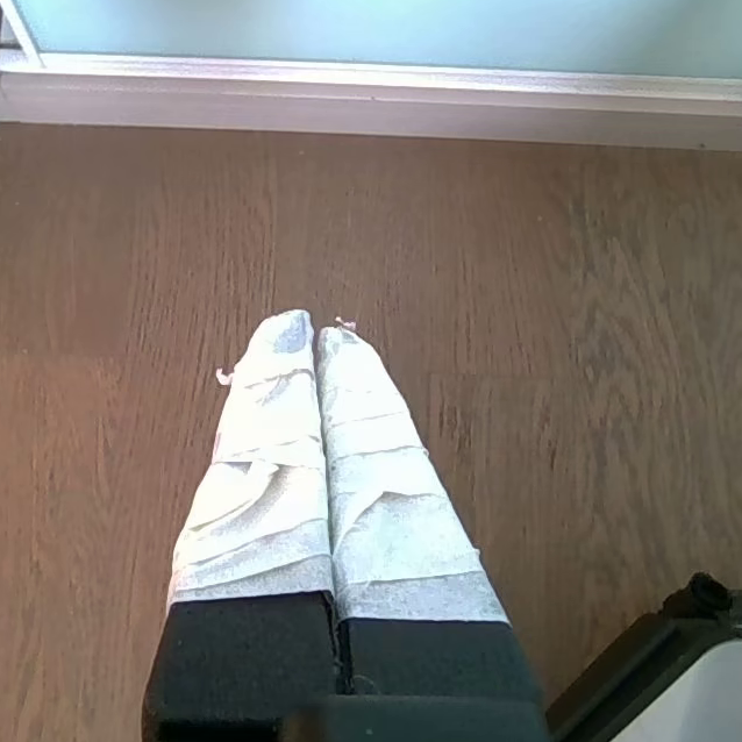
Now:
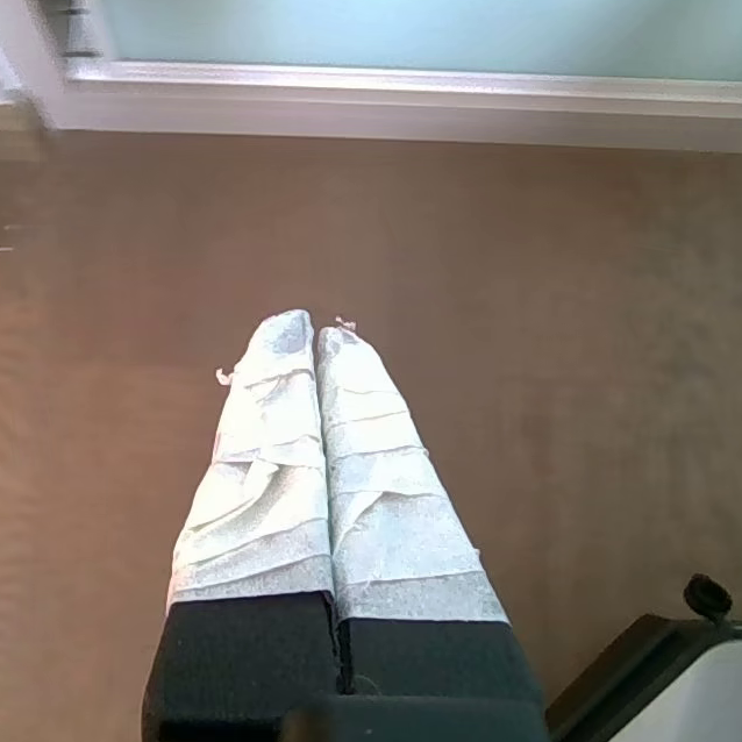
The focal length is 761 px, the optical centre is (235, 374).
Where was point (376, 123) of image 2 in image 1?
[305, 117]
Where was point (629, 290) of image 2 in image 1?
[557, 284]
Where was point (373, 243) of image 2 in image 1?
[302, 236]
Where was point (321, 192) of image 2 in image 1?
[251, 185]
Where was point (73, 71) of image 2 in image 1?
[0, 63]
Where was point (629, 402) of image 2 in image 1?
[554, 396]
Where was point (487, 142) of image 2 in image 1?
[418, 136]
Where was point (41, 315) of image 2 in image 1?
out of view
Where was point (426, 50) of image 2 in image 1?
[346, 43]
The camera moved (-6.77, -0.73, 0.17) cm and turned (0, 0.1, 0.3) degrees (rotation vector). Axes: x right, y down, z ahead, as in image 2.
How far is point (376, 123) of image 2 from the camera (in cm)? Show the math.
Same point in image 1: (305, 117)
Lens distortion: small
Without the rotation = (305, 117) rotated by (0, -0.1, -0.3) degrees = (302, 117)
Disparity in x = 302 - 376 = -74 px
Pixels from centre = 302 - 235 = 67 px
Depth = (focal length * move right - pixels from centre * move ahead) / disparity = (761 * (-6.77) - 67 * 0.17) / (-74) = (-5151.97 - 11.39) / (-74) = -5163.36 / (-74) = 69.8 cm
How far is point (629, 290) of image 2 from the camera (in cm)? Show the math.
Same point in image 1: (557, 284)
Lens distortion: small
Without the rotation = (557, 284) rotated by (0, -0.1, -0.3) degrees = (555, 282)
Disparity in x = 555 - 629 = -74 px
Pixels from centre = 555 - 235 = 320 px
Depth = (focal length * move right - pixels from centre * move ahead) / disparity = (761 * (-6.77) - 320 * 0.17) / (-74) = (-5151.97 - 54.4) / (-74) = -5206.37 / (-74) = 70.4 cm
